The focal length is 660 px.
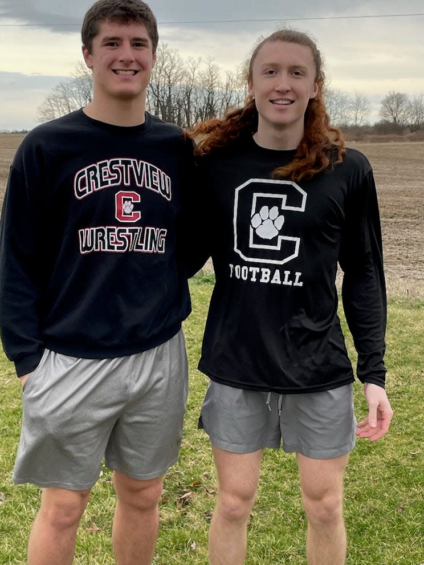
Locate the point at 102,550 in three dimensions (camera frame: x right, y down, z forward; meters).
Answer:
(-0.58, 1.43, 3.43)

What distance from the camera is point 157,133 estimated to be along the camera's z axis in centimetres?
237

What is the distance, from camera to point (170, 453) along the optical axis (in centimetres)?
243

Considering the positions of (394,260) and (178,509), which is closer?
(178,509)

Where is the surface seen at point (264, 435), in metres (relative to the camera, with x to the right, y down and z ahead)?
(0.19, 0.57, 2.40)

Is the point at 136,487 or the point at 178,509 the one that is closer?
the point at 136,487

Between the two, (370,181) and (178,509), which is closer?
(370,181)

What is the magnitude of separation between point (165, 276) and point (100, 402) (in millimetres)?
498

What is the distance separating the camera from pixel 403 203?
24.5 meters

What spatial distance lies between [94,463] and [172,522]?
1.72m

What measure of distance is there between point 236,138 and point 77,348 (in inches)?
37.0

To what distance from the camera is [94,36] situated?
2.24m

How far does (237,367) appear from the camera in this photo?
2.33m

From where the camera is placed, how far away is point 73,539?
7.61 ft

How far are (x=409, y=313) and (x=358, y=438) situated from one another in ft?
11.6

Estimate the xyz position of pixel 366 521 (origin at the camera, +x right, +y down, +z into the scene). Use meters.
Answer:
(0.91, 1.41, 3.83)

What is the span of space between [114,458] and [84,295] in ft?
2.08

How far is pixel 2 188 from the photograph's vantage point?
30.2 m

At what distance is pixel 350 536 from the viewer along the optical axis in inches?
145

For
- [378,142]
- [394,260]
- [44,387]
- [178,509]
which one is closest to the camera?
[44,387]

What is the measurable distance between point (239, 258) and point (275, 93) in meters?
0.56

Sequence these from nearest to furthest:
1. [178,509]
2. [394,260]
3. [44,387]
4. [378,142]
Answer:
[44,387], [178,509], [394,260], [378,142]

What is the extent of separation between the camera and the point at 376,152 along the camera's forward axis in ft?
161
